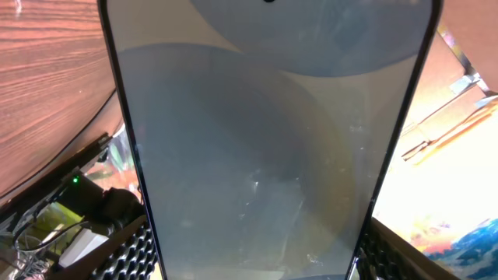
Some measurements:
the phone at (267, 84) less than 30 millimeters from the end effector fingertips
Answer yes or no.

no

